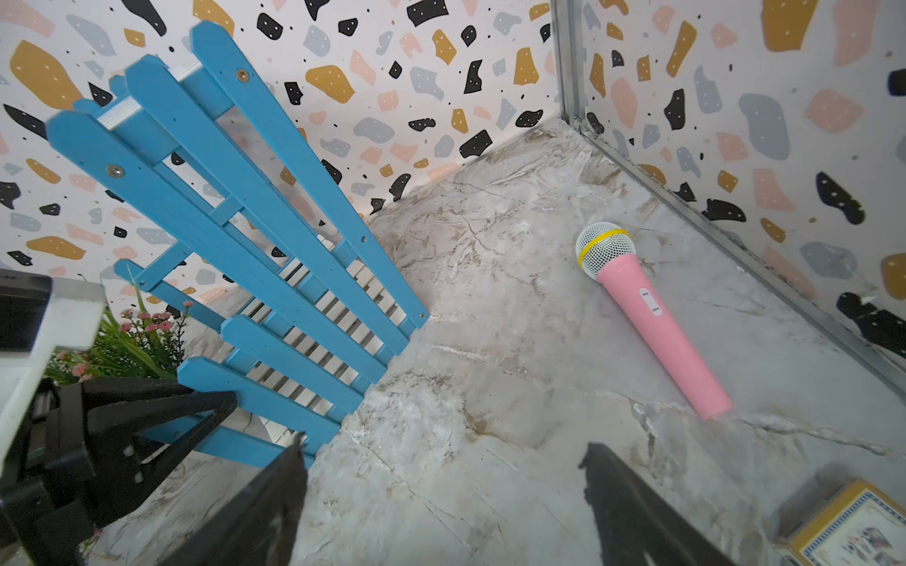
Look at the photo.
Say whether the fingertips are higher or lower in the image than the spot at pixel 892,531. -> higher
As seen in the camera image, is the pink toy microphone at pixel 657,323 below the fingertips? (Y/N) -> N
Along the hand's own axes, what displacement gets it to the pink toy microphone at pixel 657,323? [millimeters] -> right 169 mm, down 56 mm and forward 155 mm
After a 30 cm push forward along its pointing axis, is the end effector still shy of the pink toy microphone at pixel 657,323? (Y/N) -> N
